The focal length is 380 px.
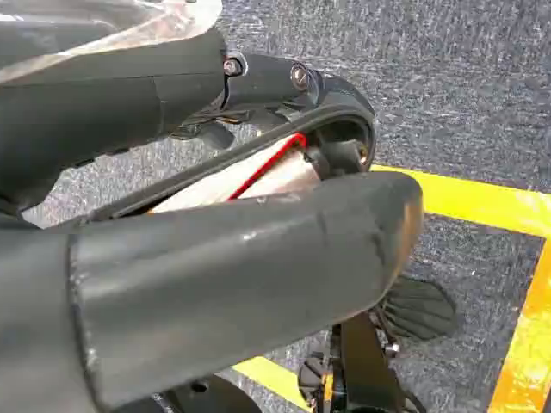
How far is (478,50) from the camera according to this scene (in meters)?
0.557

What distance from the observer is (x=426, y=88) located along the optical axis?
593 millimetres

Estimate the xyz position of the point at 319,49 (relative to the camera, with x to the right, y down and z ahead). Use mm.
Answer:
(80, -285, 679)

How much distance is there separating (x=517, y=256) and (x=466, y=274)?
74mm

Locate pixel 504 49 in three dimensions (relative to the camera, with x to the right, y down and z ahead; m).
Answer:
(0.330, -0.227, 0.541)

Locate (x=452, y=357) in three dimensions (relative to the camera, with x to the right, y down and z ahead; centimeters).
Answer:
(28.1, 24.1, 59.3)

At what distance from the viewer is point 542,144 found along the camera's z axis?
1.714 ft

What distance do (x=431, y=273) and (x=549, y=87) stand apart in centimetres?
31.2

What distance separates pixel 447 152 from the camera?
582mm

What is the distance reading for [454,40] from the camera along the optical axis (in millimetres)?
572

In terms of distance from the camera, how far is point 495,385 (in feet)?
1.857

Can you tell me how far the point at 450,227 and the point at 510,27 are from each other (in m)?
0.301

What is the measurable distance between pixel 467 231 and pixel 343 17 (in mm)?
416

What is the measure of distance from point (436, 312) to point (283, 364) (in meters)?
0.332

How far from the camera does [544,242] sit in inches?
20.70

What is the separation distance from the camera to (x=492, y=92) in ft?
1.801

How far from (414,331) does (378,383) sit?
12.51 inches

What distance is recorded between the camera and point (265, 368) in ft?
2.587
